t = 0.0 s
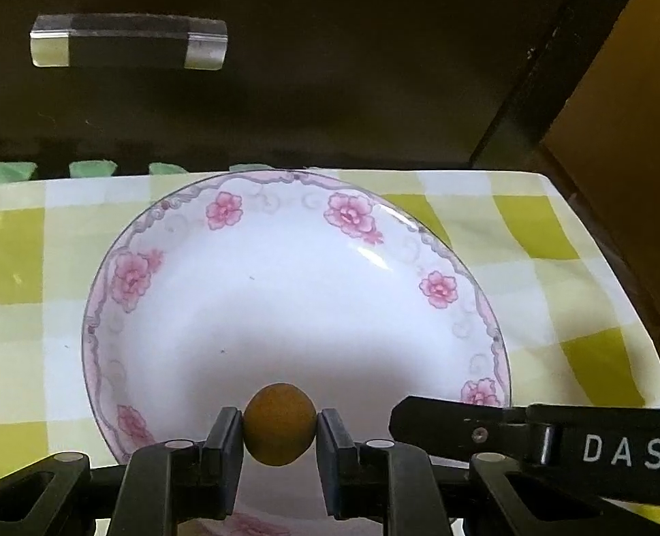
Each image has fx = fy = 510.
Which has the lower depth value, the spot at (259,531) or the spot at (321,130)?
spot at (259,531)
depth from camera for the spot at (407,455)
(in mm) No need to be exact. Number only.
99
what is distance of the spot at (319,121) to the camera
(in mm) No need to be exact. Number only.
290
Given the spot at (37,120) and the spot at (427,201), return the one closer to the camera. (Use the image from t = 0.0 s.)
spot at (37,120)
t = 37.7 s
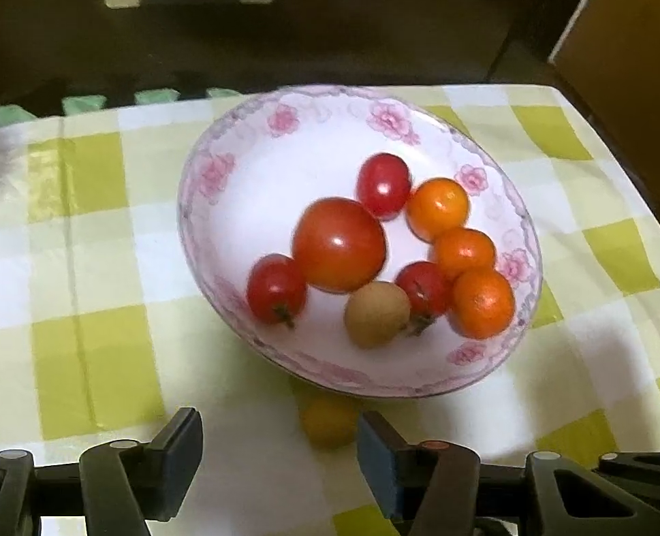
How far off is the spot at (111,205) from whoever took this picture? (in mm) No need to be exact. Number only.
250
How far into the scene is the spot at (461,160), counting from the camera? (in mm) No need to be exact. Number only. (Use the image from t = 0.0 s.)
345
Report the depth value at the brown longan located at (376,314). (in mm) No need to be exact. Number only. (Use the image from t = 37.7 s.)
220
